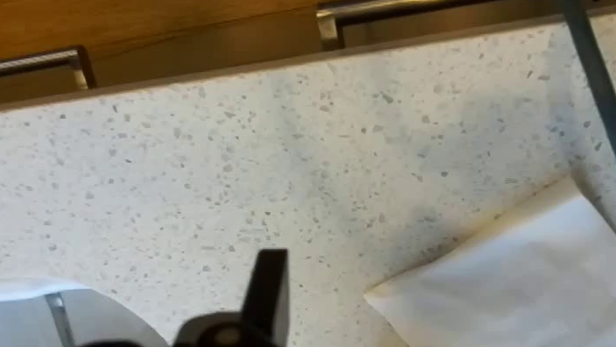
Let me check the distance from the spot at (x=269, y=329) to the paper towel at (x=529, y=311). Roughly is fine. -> 223 mm.
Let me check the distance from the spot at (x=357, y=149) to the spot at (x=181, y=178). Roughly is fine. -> 98 mm.
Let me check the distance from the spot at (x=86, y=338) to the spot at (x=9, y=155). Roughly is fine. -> 363 mm.
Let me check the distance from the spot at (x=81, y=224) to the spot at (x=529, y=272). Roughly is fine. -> 250 mm.
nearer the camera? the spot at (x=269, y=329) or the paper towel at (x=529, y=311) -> The spot at (x=269, y=329).
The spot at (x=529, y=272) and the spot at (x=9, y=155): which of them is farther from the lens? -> The spot at (x=9, y=155).
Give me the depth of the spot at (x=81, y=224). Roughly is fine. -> 377 mm.
